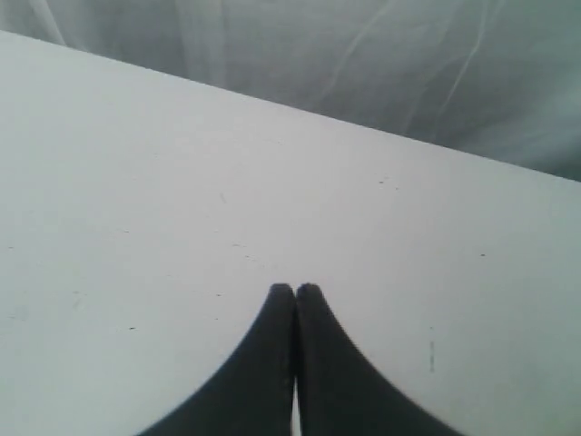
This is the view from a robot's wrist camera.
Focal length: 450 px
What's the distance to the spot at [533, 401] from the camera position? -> approximately 42.6 cm
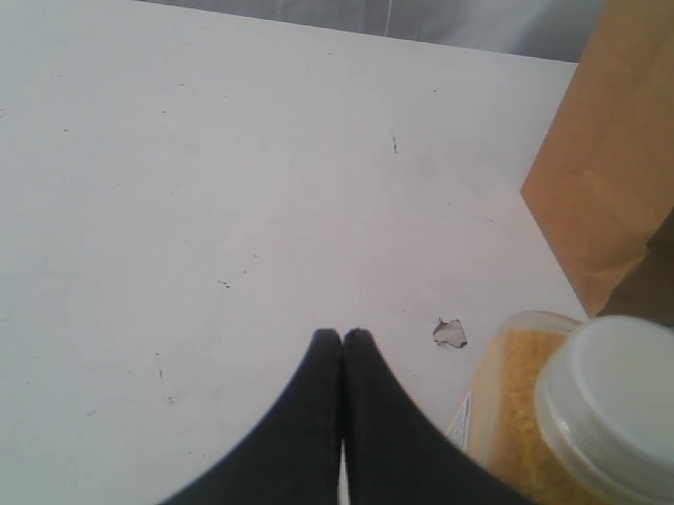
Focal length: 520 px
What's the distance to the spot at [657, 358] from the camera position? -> approximately 11.7 cm
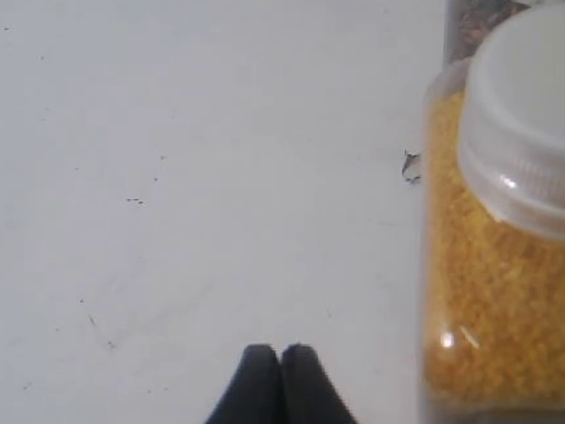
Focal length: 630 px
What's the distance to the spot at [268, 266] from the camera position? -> approximately 27.7 cm
